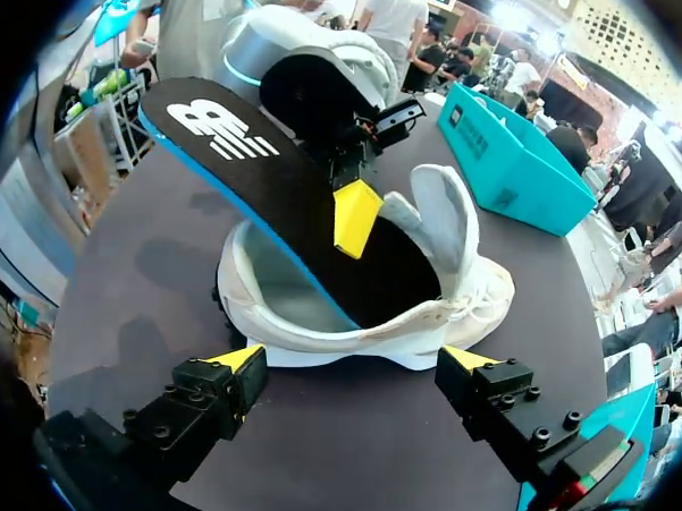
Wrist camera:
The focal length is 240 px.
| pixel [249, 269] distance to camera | 12.1 centimeters. |
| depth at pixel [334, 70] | 12.9 centimeters. |
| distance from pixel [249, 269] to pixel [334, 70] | 14.2 centimeters. |
